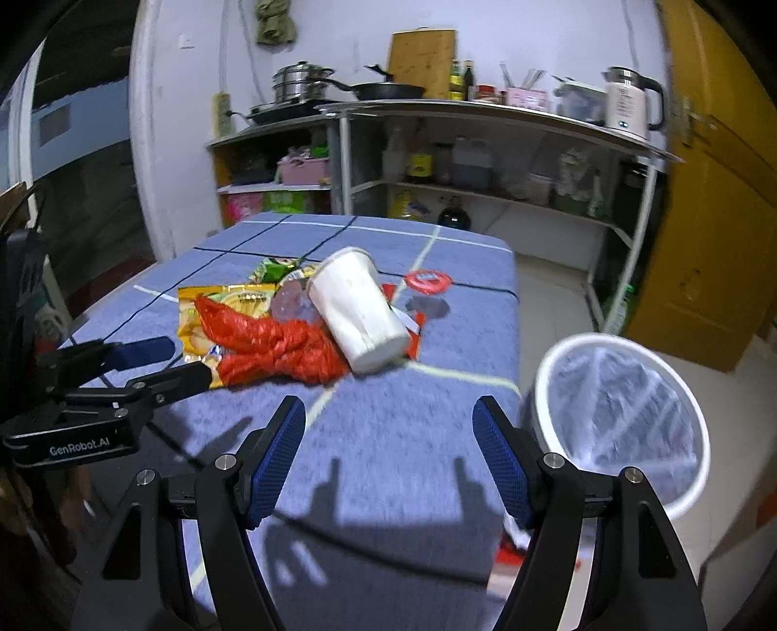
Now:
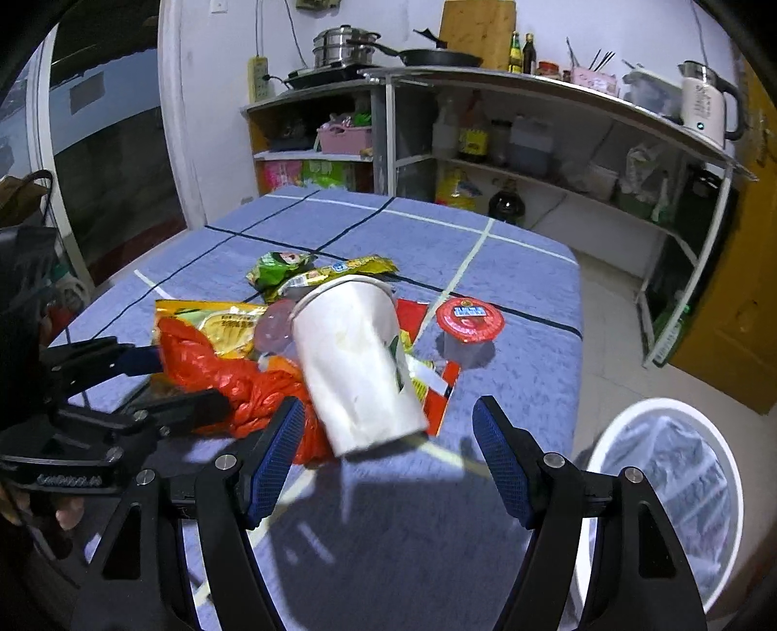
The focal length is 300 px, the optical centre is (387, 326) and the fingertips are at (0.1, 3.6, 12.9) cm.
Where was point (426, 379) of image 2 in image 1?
[403, 321]
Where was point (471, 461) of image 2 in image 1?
[445, 371]
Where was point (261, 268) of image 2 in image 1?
[267, 266]
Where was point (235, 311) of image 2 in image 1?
[248, 291]
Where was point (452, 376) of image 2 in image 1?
[421, 321]
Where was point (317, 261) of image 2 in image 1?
[304, 265]
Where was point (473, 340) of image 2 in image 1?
[432, 291]
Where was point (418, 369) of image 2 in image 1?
[398, 313]
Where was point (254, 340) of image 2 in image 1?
[271, 311]
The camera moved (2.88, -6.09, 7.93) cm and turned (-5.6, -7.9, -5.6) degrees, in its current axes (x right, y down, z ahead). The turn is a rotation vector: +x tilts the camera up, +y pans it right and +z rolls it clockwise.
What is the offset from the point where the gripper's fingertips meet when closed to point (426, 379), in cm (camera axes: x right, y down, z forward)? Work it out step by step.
In image 1: (403, 321)
Lens distortion: small
With the camera's turn undone = (403, 321) rotated by (5.6, 7.9, 5.6) degrees = (447, 295)
Disparity in y = 295 - 379 = -84 px
Pixels from centre = 295 - 326 = -31 px
Depth = (focal length · move down - pixels from centre · move ahead) / disparity = (300 · (-6.09) - (-31) · 7.93) / (-84) = (-1827 - (-245.83)) / (-84) = -1581.17 / (-84) = 18.8 cm
Right of the camera = (x - centre x) · depth / focal length = (426 - 387) · 18.8 / 300 = 2.4 cm
Down from the camera = (y - centre y) · depth / focal length = (379 - 326) · 18.8 / 300 = 3.3 cm
Offset = (right, down, depth) - fingertips = (2.4, 3.3, 18.8) - (0.1, 3.6, 12.9) = (2.3, -0.3, 5.9) cm
If I closed now, would that point be between the fingertips? no
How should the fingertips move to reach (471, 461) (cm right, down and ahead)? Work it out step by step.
In image 1: (445, 371)
Lens distortion: too large to triangulate
Estimated depth ≈ 16.0 cm
Right of the camera ≈ 5.0 cm
Down from the camera ≈ 8.0 cm
Offset = (right, down, depth) - fingertips = (5.0, 8.0, 16.0) - (0.1, 3.6, 12.9) = (4.9, 4.4, 3.1) cm
If I closed now, would that point be between the fingertips? no
